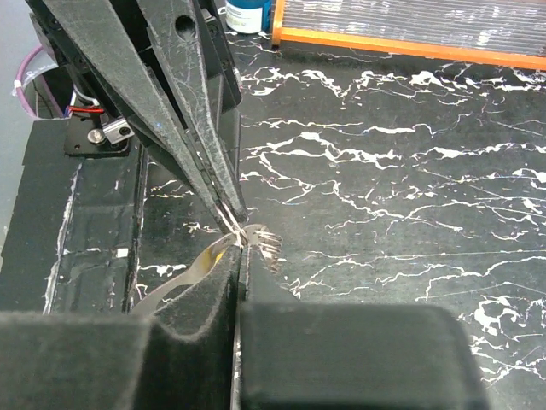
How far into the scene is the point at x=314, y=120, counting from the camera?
Approximately 44.9 centimeters

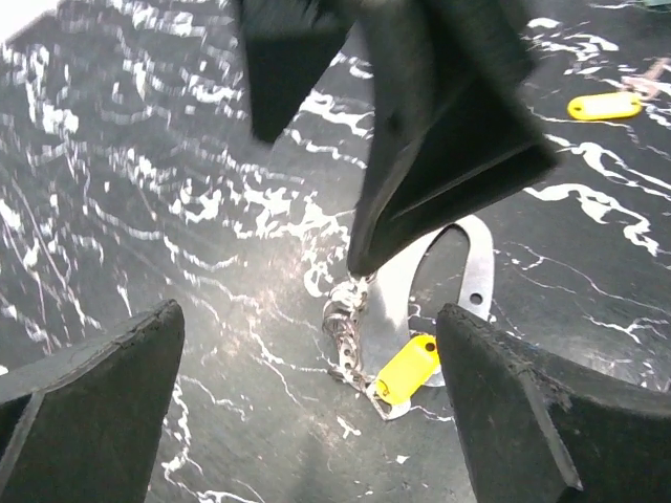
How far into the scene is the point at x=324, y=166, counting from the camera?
Approximately 36.2 centimeters

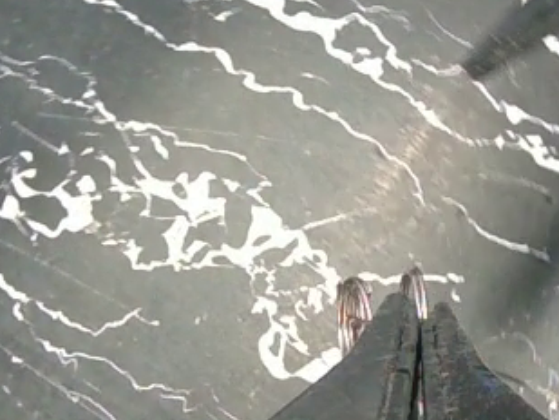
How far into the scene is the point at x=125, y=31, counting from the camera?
Approximately 38.3 centimeters

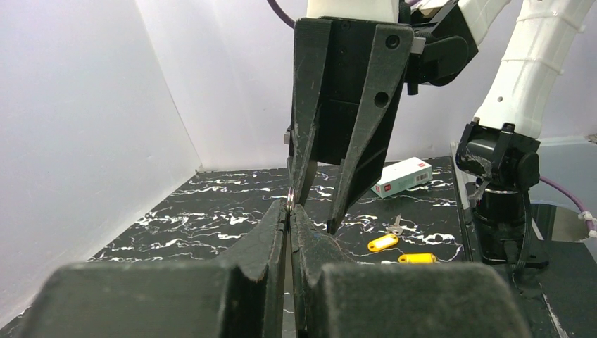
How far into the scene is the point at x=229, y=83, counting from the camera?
Approximately 81.4 centimeters

